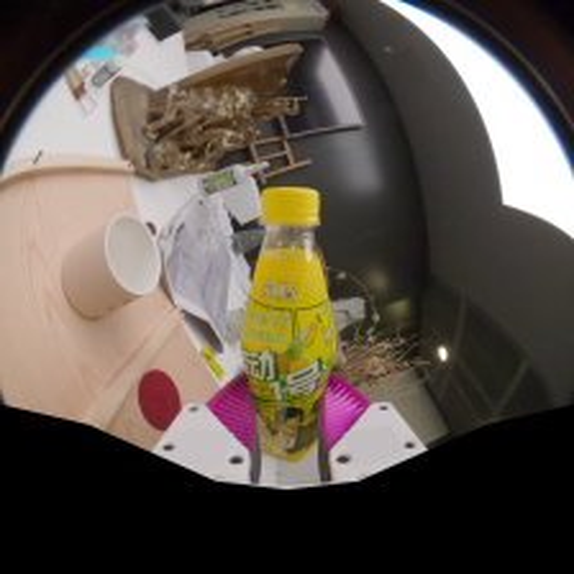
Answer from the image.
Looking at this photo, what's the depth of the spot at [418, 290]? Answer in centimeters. about 288.4 cm
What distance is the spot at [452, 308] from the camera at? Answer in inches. about 93.3 in
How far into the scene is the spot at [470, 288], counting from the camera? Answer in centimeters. about 190.0 cm
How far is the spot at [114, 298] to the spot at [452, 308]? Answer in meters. about 3.239 m
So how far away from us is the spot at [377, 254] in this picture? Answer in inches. about 103.4 in
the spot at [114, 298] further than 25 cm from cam no
